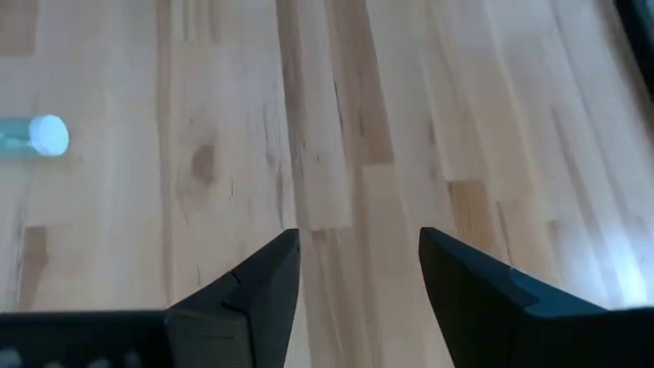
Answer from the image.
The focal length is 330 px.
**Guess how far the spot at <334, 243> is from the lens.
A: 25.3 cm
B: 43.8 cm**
A: 25.3 cm

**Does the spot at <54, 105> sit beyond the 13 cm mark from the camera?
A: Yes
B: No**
A: Yes

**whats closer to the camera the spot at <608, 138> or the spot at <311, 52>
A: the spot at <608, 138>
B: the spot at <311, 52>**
B: the spot at <311, 52>

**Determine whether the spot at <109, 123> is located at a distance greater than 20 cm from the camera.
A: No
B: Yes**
B: Yes

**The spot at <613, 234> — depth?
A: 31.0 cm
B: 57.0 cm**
A: 31.0 cm

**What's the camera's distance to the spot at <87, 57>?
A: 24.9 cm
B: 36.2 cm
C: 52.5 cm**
A: 24.9 cm

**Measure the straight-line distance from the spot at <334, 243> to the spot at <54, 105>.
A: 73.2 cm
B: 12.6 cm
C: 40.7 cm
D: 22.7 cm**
D: 22.7 cm

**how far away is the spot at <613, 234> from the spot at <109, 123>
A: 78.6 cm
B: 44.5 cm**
B: 44.5 cm

